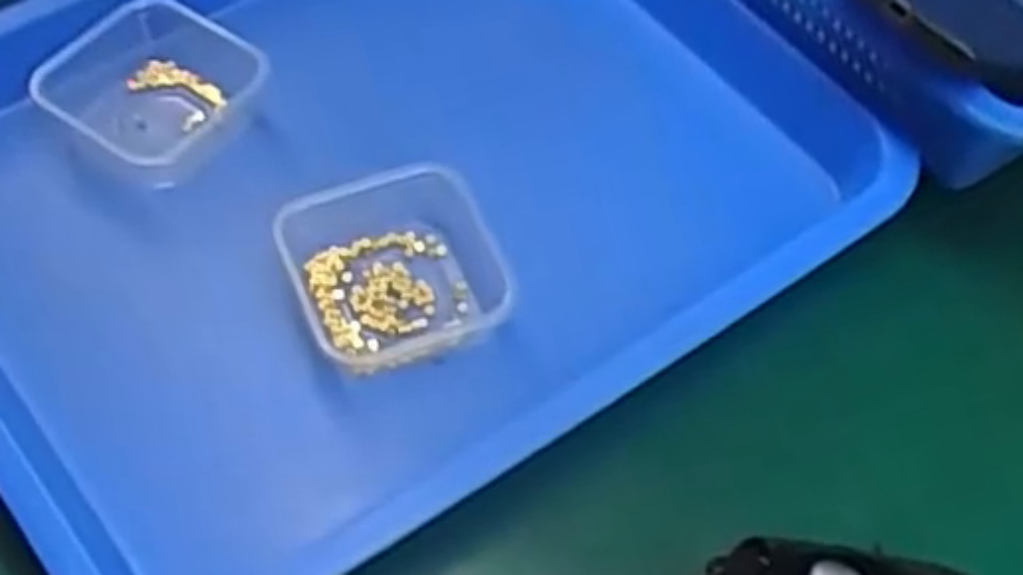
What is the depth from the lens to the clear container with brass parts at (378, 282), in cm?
50.0
